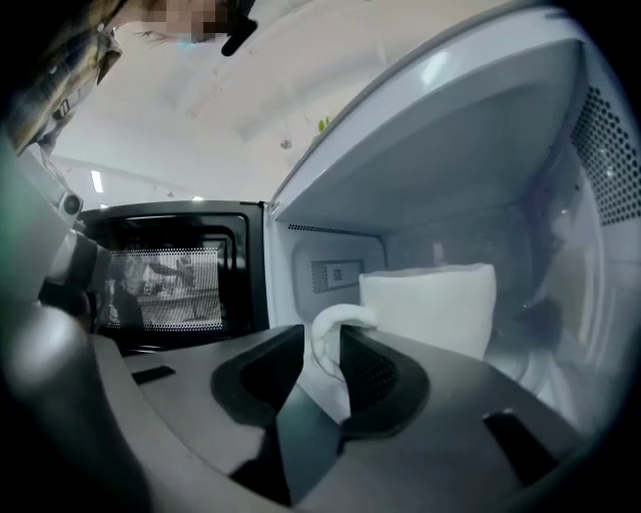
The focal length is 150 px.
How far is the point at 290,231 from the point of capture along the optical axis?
0.671ft

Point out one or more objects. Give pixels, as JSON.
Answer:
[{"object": "white cup", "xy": [431, 305]}]

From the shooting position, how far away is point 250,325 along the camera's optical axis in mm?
177

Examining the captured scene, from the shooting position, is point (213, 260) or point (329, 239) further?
point (329, 239)

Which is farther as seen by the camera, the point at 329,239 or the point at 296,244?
the point at 329,239

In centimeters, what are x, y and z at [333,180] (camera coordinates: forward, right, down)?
(11.4, 0.9, -5.7)

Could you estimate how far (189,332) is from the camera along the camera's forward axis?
0.150 meters

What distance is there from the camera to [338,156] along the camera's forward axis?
0.090 meters

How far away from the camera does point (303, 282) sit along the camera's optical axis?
0.733 feet

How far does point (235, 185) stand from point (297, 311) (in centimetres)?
303.2

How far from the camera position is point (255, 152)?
2.609m

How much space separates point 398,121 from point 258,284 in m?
0.205

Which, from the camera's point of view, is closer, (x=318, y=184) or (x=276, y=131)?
(x=318, y=184)

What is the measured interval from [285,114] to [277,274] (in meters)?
3.028

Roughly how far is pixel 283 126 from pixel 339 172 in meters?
3.185

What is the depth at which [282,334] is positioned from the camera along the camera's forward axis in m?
0.083

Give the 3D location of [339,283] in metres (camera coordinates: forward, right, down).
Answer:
(0.279, 0.032, 0.058)

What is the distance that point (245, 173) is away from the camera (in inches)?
100.40
